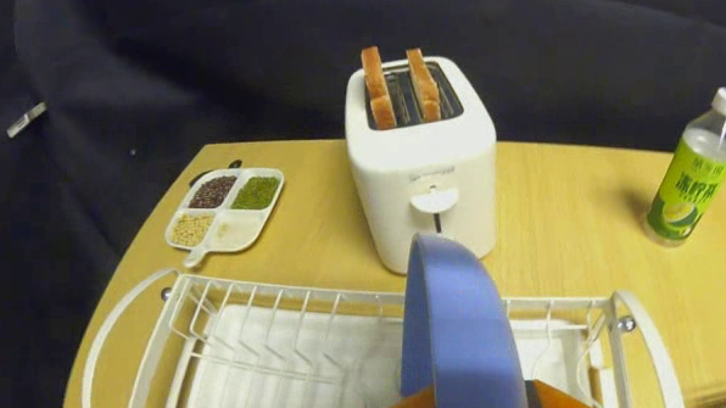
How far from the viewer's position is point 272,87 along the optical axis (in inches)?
23.96

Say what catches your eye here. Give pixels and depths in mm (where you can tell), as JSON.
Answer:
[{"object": "round blue plate", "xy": [461, 346]}, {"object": "green-labelled bottle", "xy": [696, 169], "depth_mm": 281}, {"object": "white toaster", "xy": [422, 163], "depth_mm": 298}, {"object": "white wire dish rack", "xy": [284, 370]}]

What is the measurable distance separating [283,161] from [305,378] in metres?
0.371

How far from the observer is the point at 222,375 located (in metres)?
0.339

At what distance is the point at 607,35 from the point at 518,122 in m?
0.213

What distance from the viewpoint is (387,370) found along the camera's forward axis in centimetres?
31.7

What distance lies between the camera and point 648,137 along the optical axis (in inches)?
21.53

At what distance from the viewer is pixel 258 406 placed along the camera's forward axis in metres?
0.311

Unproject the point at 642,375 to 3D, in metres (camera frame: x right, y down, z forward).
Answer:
(0.244, 0.184, 0.266)

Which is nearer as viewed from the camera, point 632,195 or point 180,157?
point 632,195

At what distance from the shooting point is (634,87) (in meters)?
0.488

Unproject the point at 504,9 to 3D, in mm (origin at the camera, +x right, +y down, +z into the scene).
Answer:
(166, -305, 452)

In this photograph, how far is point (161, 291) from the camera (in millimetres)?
436

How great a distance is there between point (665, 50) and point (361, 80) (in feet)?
1.478

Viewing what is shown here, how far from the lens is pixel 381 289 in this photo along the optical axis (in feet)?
1.292

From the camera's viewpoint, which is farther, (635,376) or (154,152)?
(154,152)

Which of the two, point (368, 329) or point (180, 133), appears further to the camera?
point (180, 133)

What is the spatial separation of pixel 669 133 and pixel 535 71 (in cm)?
28.7
